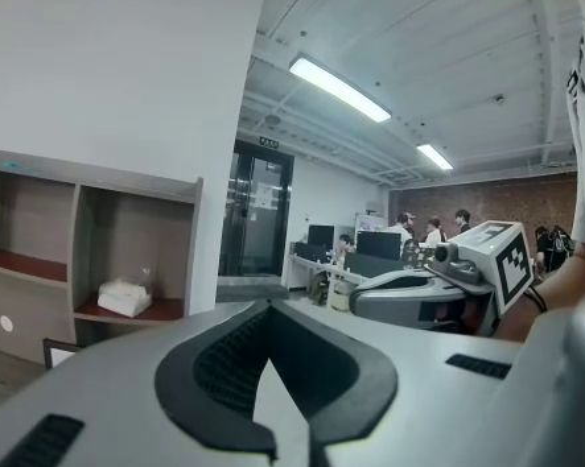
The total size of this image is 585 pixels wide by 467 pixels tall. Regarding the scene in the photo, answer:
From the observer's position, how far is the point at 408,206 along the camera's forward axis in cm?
452.6

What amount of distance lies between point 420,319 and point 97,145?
2.332 feet

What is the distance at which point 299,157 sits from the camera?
3727 mm

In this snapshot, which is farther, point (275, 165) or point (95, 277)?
point (275, 165)

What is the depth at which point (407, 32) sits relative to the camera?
3.415 feet

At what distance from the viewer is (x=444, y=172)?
376.0 cm

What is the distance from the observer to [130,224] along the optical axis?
42.0 cm

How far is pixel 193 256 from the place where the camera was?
15.94 inches

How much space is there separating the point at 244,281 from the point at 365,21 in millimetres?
3724

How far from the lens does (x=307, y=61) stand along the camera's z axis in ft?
3.742

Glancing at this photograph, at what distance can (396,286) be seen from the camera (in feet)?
0.742

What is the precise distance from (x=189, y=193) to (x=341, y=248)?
2885 millimetres

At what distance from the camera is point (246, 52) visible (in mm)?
531

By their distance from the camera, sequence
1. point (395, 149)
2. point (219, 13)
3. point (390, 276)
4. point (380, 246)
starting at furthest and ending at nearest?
1. point (395, 149)
2. point (380, 246)
3. point (219, 13)
4. point (390, 276)

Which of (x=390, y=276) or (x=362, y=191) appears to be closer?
(x=390, y=276)

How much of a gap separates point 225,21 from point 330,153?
3.485 m

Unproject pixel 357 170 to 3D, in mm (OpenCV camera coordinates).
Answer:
(1408, -1302, 4088)

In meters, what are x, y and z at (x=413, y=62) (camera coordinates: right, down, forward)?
(1.225, -1.538, 1.354)

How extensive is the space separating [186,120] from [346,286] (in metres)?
2.603

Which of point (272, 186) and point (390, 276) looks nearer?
point (390, 276)

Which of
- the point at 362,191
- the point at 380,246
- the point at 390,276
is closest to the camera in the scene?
the point at 390,276

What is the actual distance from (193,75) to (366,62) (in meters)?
1.866

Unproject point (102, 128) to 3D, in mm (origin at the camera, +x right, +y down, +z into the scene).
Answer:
(-501, -261, 340)
